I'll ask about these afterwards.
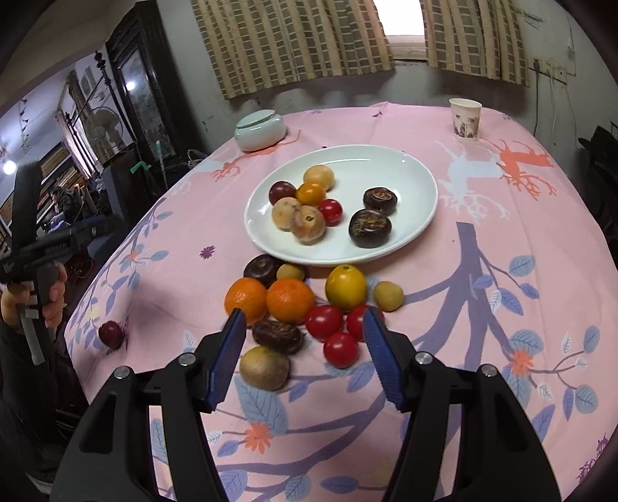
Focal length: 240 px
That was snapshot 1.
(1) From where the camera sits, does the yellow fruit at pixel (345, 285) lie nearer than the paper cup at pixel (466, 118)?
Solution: Yes
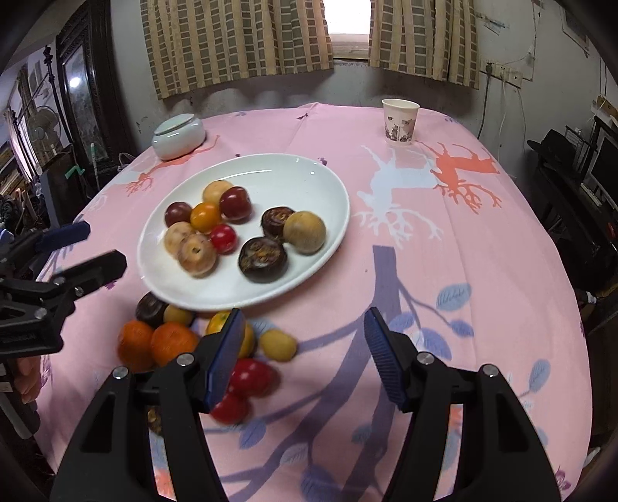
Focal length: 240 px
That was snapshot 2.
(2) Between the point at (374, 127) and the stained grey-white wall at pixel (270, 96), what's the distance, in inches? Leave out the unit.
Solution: 29.8
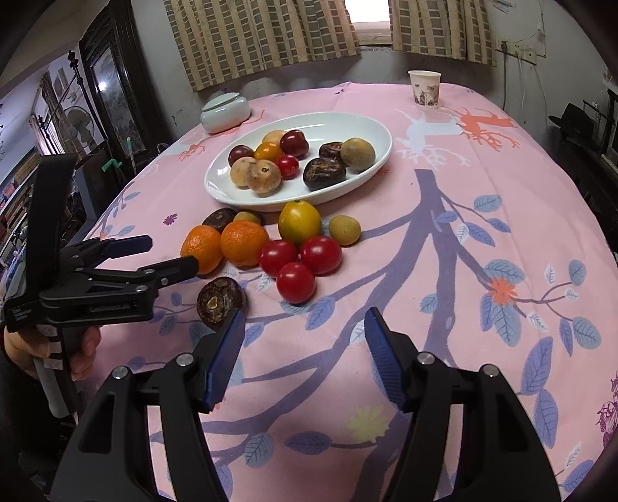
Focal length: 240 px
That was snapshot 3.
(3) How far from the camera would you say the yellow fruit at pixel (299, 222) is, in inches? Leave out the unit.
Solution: 7.6
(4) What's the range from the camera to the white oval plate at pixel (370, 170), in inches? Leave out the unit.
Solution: 8.6
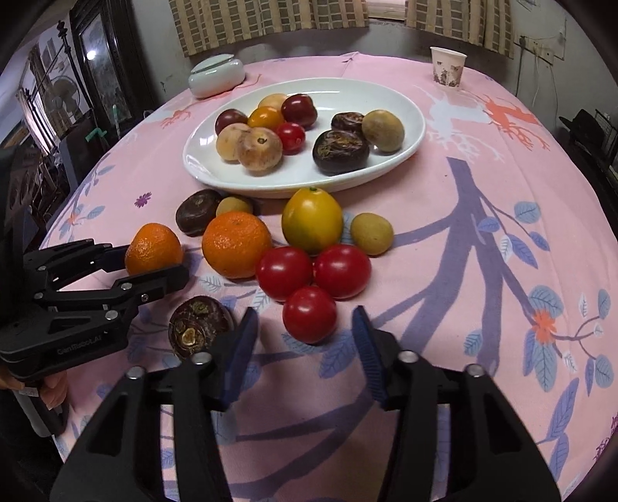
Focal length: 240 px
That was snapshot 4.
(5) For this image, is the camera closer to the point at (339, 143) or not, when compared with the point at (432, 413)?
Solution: No
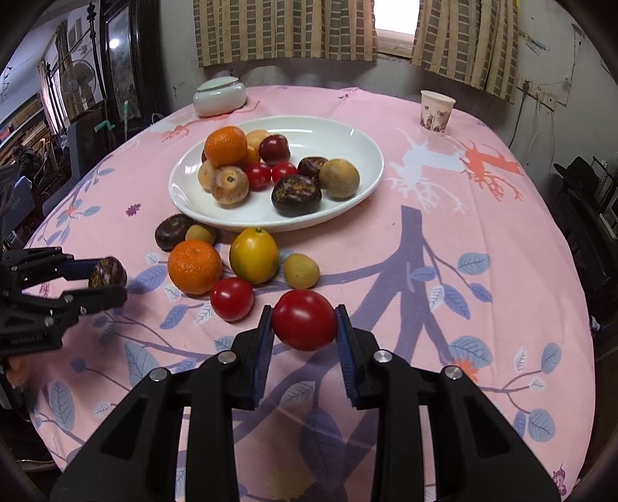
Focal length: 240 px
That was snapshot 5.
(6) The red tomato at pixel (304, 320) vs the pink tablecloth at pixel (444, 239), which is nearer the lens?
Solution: red tomato
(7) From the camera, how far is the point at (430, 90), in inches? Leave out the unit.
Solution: 30.4
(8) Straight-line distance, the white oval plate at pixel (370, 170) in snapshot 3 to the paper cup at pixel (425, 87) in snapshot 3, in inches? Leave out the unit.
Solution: 13.5
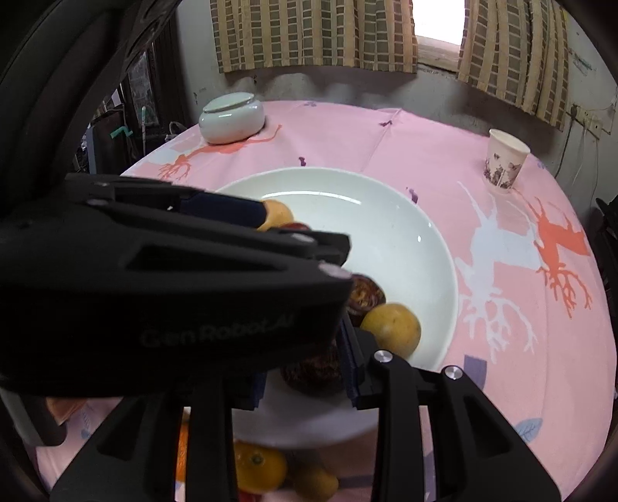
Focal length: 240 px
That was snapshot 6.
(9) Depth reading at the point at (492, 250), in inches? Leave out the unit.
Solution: 7.9
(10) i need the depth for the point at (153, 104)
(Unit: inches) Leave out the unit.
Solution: 39.8
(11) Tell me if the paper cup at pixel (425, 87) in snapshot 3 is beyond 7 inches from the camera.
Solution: Yes
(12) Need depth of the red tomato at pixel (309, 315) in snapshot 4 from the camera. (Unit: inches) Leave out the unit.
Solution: 4.3
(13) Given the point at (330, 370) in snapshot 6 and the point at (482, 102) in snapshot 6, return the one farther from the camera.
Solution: point at (482, 102) in snapshot 6
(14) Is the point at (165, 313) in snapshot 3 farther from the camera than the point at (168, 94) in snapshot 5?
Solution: No
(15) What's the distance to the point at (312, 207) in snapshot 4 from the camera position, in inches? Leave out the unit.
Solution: 5.2
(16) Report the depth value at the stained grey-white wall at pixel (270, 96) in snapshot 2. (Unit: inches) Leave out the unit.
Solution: 37.5
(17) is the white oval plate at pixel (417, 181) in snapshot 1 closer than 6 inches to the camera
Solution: No
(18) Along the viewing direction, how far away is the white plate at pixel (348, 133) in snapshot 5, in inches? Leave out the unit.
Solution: 11.9
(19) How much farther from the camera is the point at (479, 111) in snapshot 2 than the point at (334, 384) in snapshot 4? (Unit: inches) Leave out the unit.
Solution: 24.8
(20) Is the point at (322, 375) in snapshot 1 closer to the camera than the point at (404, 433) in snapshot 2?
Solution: No
